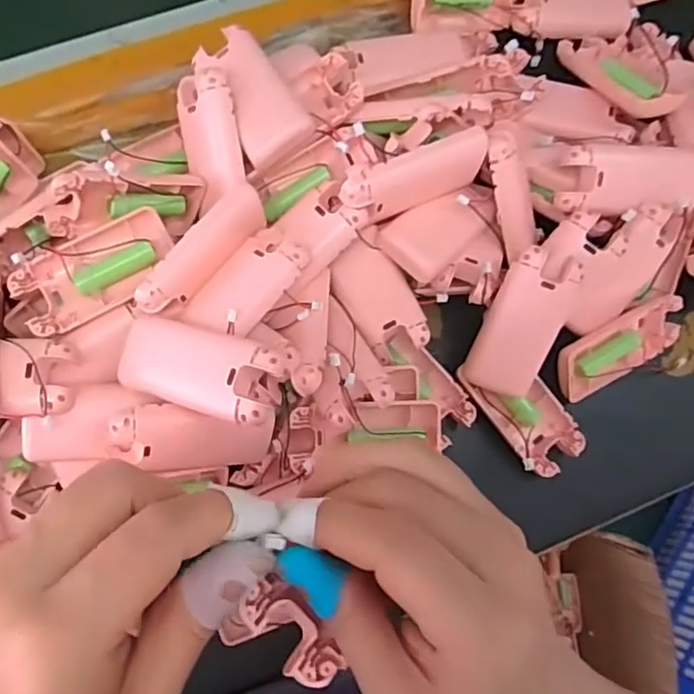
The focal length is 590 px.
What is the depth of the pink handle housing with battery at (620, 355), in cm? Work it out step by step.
Edges: (558, 379), (682, 306)
Physical size ≈ 10.1 cm
Size in pixels = √((682 - 558)² + (379 - 306)²) = 144 px
Distance from the camera = focal length × physical size / size in pixels = 590 × 10.1 / 144 = 41.4 cm
